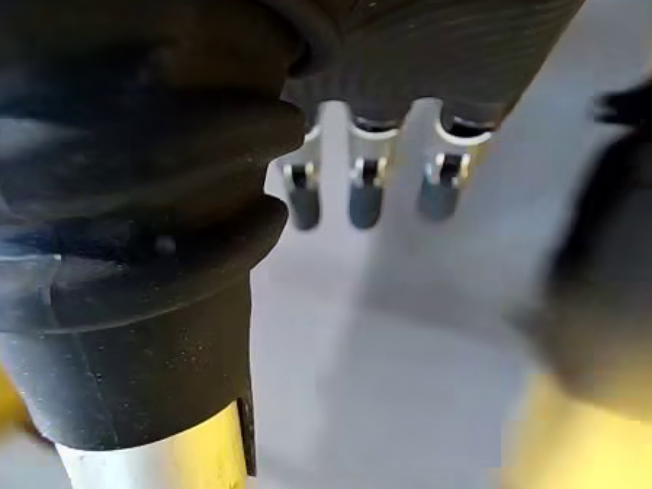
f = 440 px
Of the spot at 294,100 and the spot at 92,460, the camera is farther from the spot at 294,100.
Along the camera's viewing axis, the spot at 209,382 is 2.9 inches out.
The depth of the spot at 503,18 is 2.9 inches.
The camera sees the spot at 368,34 at a depth of 2.9 inches.
From where the picture was taken, the spot at 376,118 is about 4.9 inches away.
The spot at 108,348 sits 2.4 inches from the camera.
